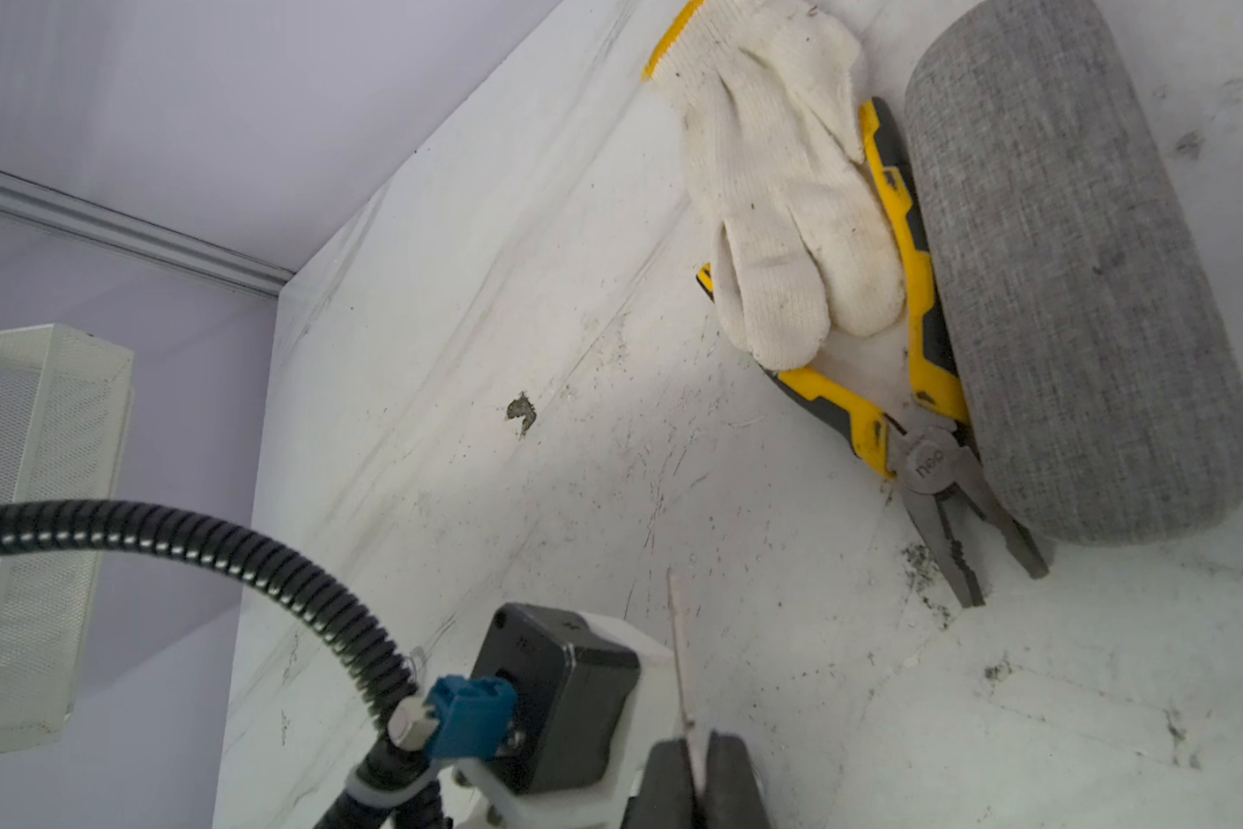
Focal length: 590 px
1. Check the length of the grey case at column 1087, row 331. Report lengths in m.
0.16 m
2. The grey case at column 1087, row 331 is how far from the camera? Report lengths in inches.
6 in
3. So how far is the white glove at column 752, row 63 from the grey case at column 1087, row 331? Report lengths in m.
0.20 m
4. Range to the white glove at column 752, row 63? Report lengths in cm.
27 cm
